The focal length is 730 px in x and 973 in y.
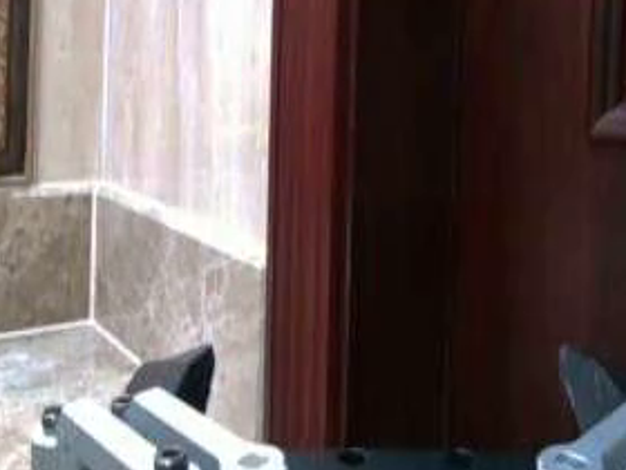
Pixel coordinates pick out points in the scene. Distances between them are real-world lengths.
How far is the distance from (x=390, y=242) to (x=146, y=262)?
0.30 meters

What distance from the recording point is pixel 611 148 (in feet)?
1.42

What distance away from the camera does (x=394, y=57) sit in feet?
1.63

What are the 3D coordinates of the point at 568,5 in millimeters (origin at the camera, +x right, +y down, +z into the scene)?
(165, -111, 450)

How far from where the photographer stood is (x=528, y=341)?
0.49 m

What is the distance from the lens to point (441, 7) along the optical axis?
51.5cm

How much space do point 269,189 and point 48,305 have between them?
1.312ft

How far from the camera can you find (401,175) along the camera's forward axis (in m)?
0.51

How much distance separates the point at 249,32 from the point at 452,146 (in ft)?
0.61

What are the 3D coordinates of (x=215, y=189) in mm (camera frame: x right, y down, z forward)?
(-84, -32, 639)

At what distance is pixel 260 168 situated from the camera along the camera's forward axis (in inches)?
22.92

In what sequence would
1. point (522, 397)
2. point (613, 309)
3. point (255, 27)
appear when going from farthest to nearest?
point (255, 27), point (522, 397), point (613, 309)

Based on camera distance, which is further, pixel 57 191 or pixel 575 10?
pixel 57 191

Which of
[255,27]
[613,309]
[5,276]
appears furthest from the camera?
[5,276]

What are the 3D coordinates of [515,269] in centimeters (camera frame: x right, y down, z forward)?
(13.9, 1.7, 49.5)

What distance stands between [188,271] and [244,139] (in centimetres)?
10.9

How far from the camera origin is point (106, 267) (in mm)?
810

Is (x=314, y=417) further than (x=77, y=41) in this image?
No

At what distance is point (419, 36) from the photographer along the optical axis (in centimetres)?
50.8

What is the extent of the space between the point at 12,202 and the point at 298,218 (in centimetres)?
41.8

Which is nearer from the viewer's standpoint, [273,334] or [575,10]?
[575,10]

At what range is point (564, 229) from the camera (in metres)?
0.46

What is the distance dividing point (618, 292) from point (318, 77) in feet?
0.71
